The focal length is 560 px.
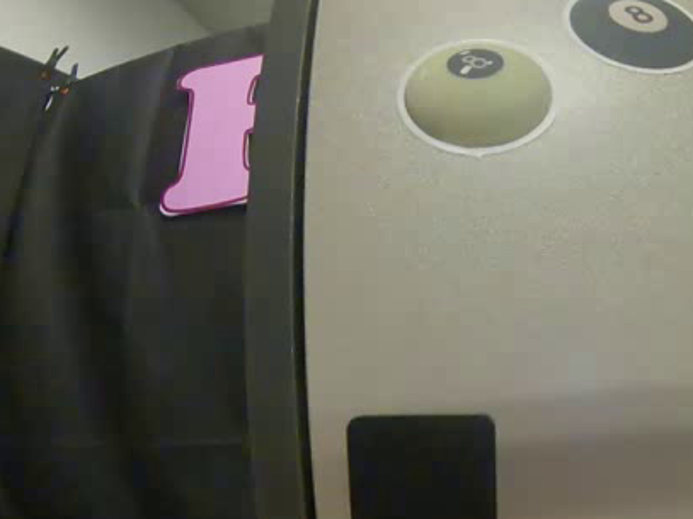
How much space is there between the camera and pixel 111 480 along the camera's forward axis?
666 millimetres

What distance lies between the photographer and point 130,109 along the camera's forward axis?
94.4 cm

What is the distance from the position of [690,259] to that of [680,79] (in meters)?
0.071

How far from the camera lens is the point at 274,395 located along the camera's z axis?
5.88 inches

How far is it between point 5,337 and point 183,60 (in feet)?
2.111

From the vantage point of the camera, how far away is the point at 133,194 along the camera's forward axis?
33.41 inches

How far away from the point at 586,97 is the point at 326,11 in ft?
0.349

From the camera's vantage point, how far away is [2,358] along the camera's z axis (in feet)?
2.527

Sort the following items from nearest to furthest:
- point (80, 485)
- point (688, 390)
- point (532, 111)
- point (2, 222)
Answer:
1. point (688, 390)
2. point (532, 111)
3. point (80, 485)
4. point (2, 222)

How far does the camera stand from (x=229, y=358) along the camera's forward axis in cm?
70.2

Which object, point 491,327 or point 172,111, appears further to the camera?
point 172,111

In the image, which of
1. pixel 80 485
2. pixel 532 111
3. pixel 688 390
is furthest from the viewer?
pixel 80 485

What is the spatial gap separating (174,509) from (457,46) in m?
0.701

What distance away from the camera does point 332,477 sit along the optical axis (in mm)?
138

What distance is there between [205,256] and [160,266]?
7.5cm

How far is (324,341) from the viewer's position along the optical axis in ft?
0.498

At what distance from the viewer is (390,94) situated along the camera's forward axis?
0.172 meters

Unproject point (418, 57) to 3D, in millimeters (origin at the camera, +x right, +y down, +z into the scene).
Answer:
(21, -80, 174)

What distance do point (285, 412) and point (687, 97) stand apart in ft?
0.539

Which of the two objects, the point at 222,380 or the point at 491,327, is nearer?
the point at 491,327

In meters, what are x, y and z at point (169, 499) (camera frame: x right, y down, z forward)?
(-0.253, 0.346, 0.641)

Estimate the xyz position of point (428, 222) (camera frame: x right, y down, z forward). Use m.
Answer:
(0.023, -0.012, 0.154)

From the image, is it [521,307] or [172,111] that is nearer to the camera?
[521,307]
